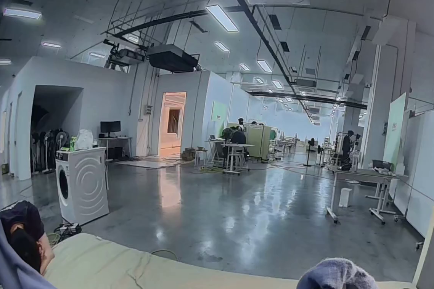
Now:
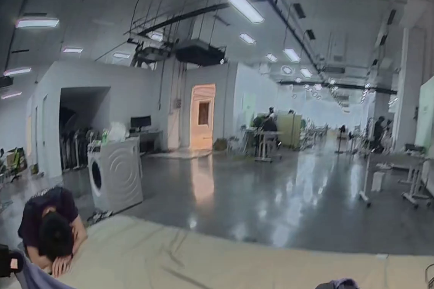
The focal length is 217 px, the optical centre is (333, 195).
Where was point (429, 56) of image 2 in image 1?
[401, 73]
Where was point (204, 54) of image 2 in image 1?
[178, 61]
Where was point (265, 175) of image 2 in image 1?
[233, 188]
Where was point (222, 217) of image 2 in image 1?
[189, 233]
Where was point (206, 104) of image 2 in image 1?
[176, 112]
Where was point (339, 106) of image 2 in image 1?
[310, 118]
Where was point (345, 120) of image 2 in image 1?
[314, 133]
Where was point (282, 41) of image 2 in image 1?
[255, 52]
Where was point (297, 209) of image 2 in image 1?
[264, 226]
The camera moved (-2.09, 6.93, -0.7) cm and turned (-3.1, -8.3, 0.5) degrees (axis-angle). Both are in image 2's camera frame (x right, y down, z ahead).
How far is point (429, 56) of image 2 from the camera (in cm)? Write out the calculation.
Same point in image 1: (401, 73)
Lens distortion: too large to triangulate
Depth by eye ≈ 480.3 cm
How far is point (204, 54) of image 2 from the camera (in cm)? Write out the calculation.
Same point in image 1: (178, 61)
Lens distortion: too large to triangulate
Depth by eye ≈ 505.2 cm
